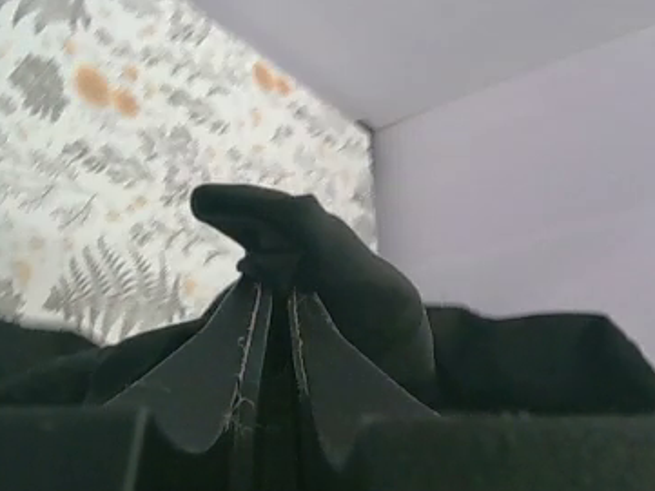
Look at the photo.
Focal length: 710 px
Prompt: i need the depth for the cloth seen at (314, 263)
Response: 13.9 centimeters.

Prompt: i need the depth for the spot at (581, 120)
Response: 95.0 centimeters.

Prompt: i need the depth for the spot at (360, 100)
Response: 106.2 centimeters.

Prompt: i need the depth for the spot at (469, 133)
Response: 104.3 centimeters.

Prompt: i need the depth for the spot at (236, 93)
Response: 84.5 centimeters.

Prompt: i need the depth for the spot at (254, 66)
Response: 89.2 centimeters.

